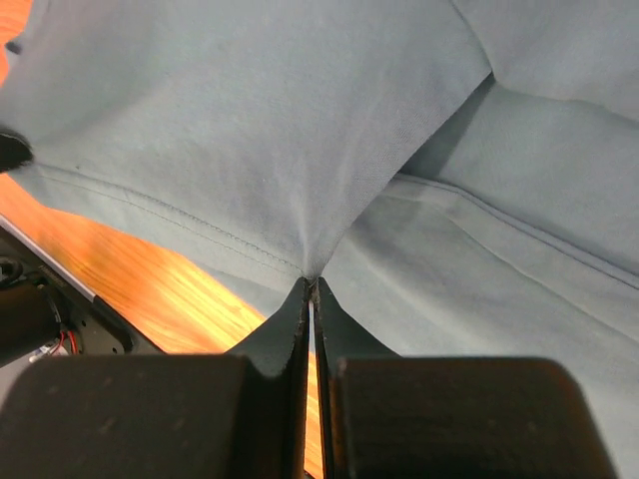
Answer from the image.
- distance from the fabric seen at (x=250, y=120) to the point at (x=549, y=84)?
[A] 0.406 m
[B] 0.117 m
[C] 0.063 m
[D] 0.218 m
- [B] 0.117 m
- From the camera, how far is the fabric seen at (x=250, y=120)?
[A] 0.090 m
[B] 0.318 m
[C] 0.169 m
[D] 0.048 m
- [C] 0.169 m
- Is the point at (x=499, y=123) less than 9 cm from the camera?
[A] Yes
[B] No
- [B] No
